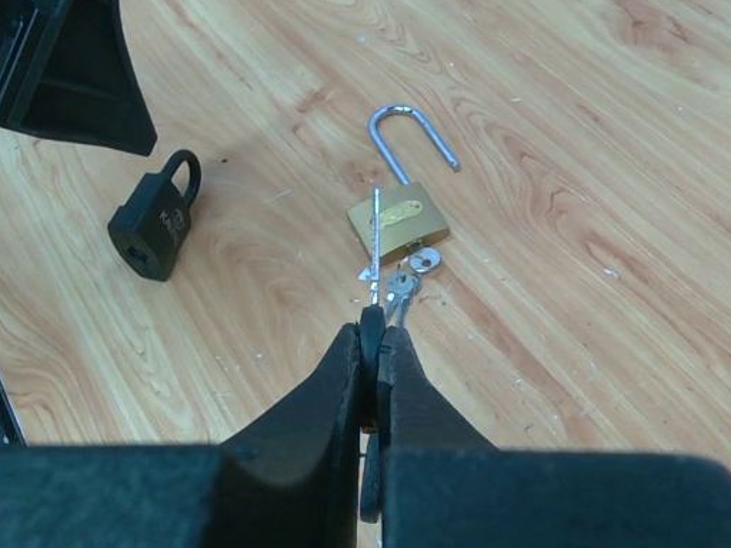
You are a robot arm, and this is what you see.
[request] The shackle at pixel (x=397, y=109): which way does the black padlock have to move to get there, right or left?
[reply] right
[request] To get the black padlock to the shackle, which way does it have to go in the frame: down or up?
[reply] up
